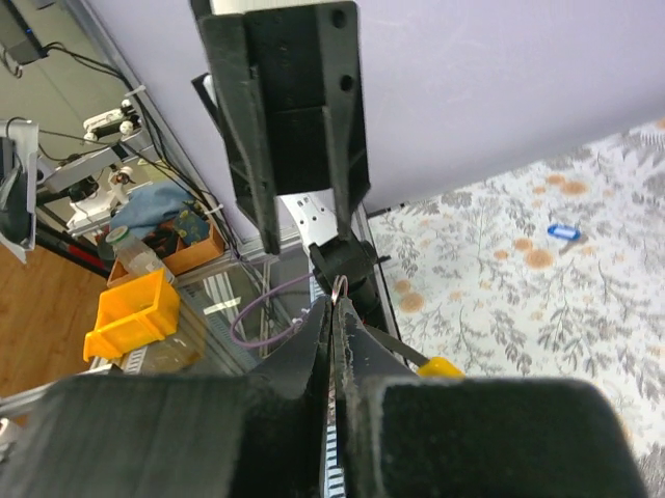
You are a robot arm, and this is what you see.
**Question:** Depth-wise, how much farther is the spot at (235, 334) than the spot at (300, 334)?
**Answer:** Around 60.3 centimeters

**Question:** The spot at (246, 64) closer than 48 centimeters to the lens? Write 1 for yes and 0 for no.
**Answer:** 1

**Question:** Please tell me the depth of the spot at (153, 67) as seen from the camera.
**Answer:** Around 67.8 centimeters

**Question:** Who's closer to the camera, the spot at (575, 227) or the spot at (311, 339)?
**Answer:** The spot at (311, 339)

